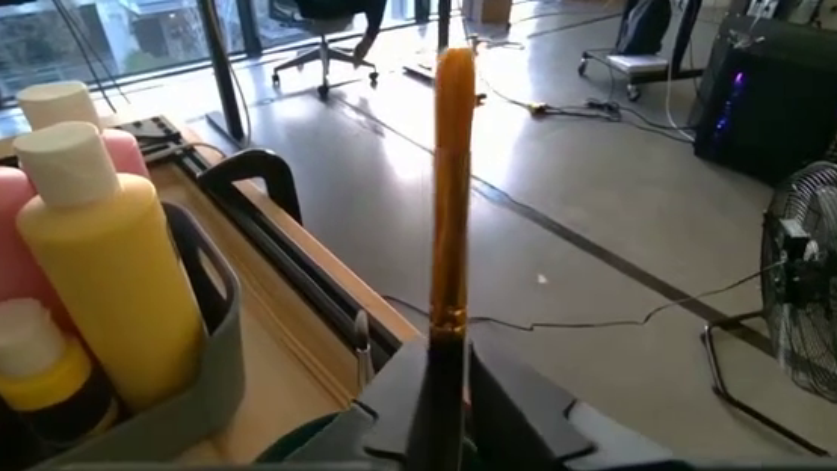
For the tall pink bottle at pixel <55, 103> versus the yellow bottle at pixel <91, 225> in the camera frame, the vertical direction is up.
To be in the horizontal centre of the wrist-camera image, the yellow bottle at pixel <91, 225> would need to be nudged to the right.
